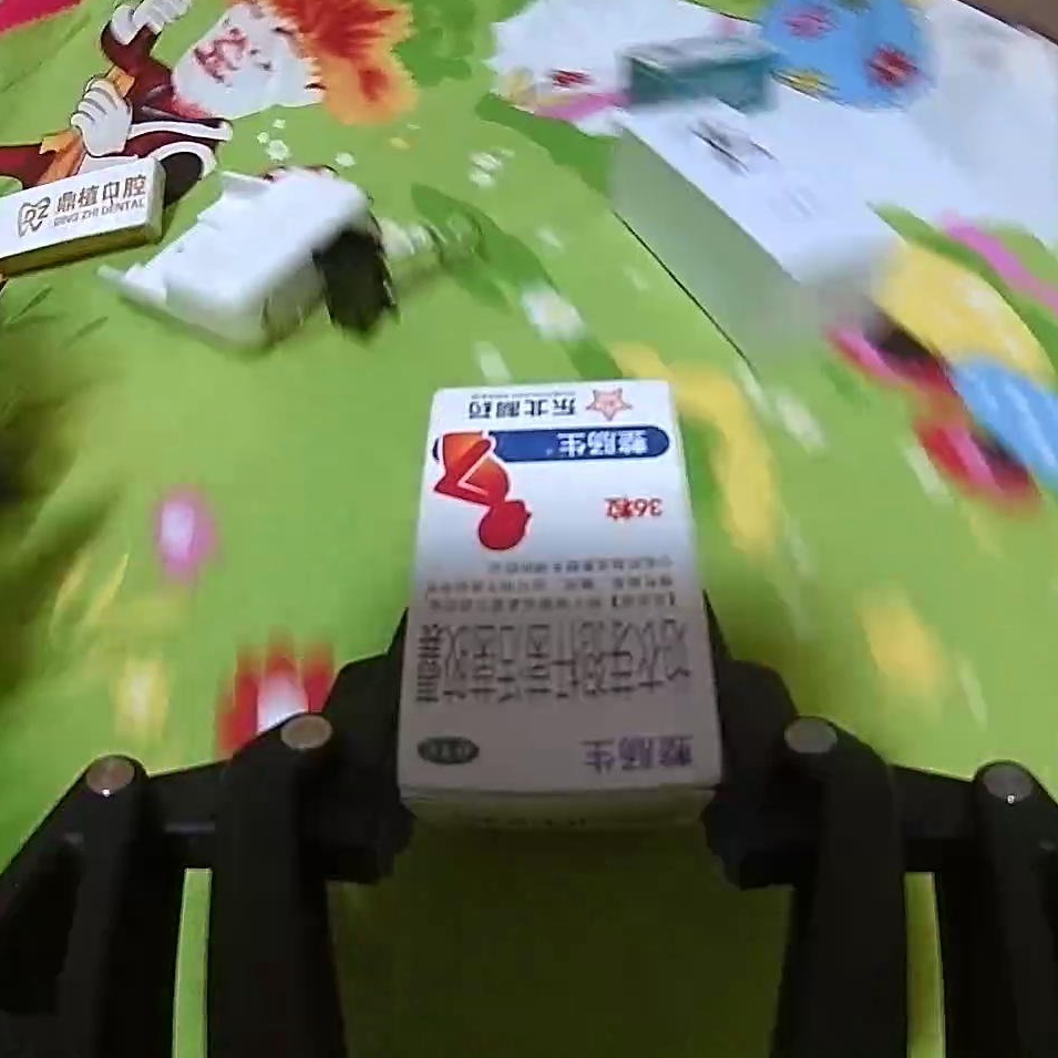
Where in the image can you see a dental box?
Answer: (75, 223)
Width of the medicine box seen at (558, 593) please. Give it in inches. Just the number.
Answer: 1.5
Find a small box. Give the pixel, then the depth in inches.
Answer: (702, 68), 9.8in
